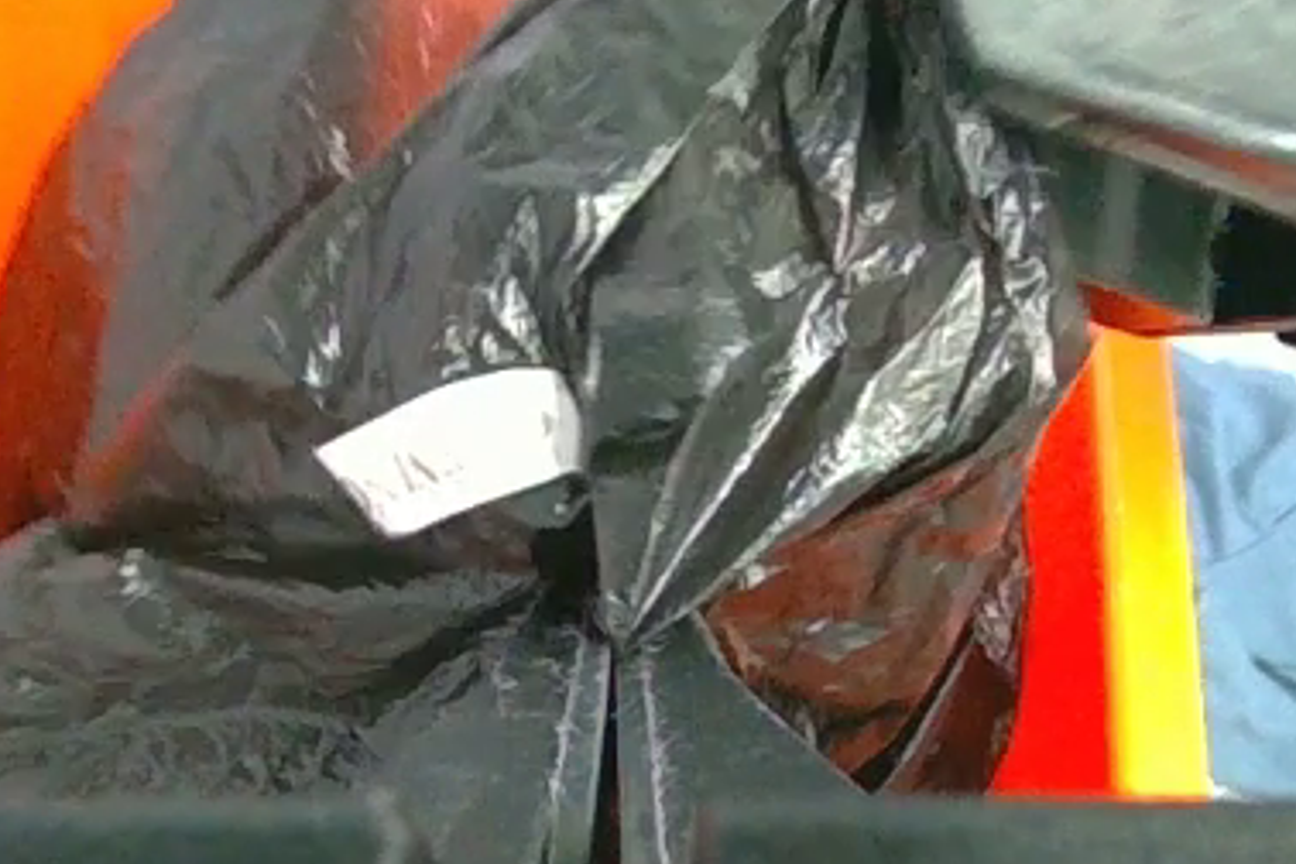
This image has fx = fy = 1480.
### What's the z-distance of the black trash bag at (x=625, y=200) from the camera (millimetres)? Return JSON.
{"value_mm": 125}

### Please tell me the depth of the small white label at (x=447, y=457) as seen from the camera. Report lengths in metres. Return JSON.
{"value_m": 0.12}

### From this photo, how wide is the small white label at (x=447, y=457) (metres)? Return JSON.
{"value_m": 0.01}

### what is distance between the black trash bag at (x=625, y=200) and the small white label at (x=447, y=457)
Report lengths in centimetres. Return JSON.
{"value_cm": 3}

